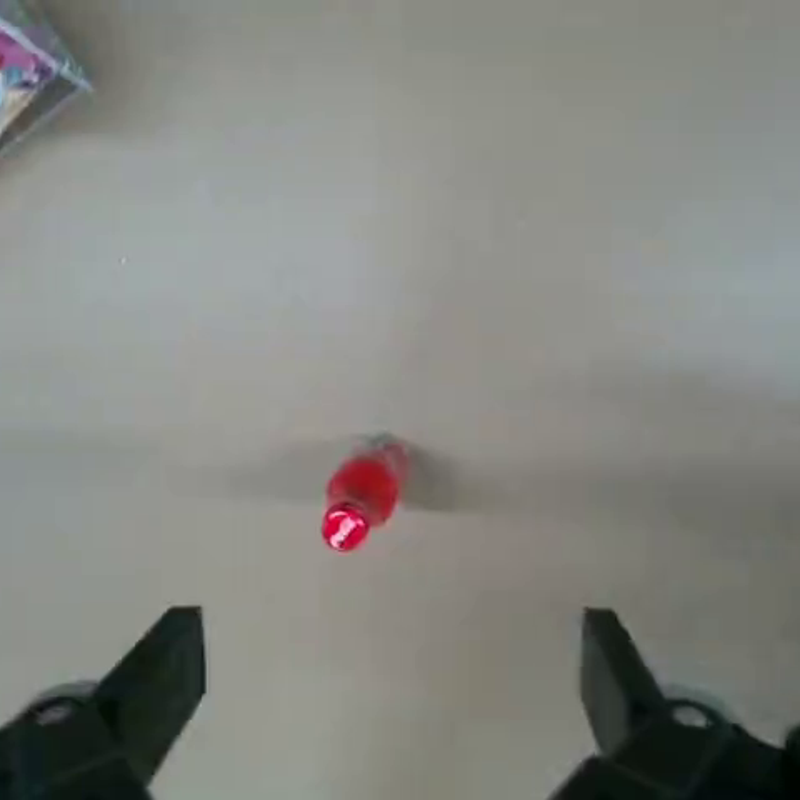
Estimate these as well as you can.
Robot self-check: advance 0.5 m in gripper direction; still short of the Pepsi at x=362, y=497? no
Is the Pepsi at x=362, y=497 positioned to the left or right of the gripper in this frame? Left.
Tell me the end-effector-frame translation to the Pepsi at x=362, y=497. Left 0.042 m, down 0.043 m and forward 0.272 m.
